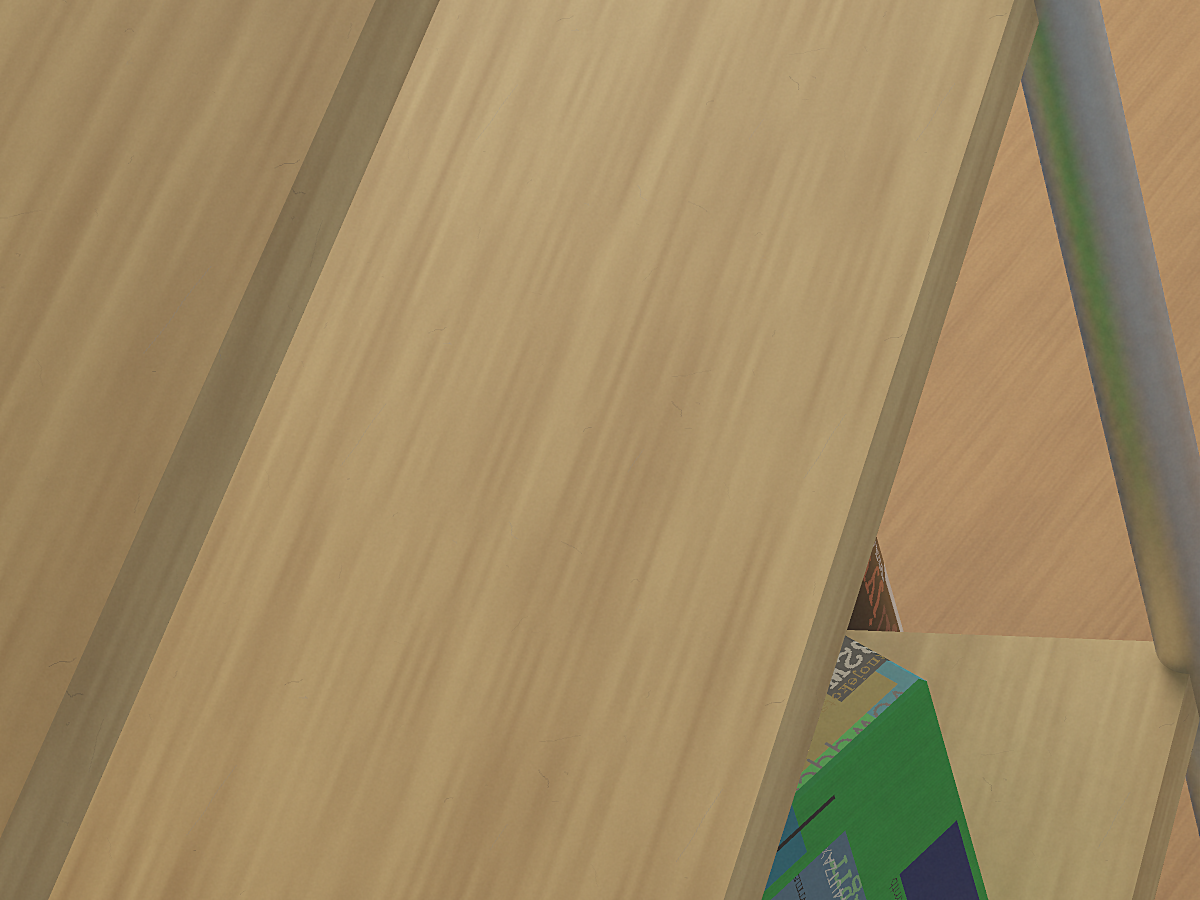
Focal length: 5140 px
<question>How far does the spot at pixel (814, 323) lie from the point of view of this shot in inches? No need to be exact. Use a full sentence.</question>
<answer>The range from the camera to the spot at pixel (814, 323) is 29 in.</answer>
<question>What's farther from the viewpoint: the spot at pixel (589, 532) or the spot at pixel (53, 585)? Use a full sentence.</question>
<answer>Measured from the camera, the farther of the spot at pixel (589, 532) and the spot at pixel (53, 585) is the spot at pixel (589, 532).</answer>
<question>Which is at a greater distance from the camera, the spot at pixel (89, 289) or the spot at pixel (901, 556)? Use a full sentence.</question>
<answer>Checking the spot at pixel (89, 289) against the spot at pixel (901, 556), the farther from the camera turns out to be the spot at pixel (901, 556).</answer>
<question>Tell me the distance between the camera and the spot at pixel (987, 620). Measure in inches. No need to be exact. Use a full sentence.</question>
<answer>In this image, the depth of the spot at pixel (987, 620) is roughly 45 in.</answer>
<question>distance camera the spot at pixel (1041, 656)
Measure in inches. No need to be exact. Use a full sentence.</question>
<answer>The camera is separated from the spot at pixel (1041, 656) by 35 in.</answer>
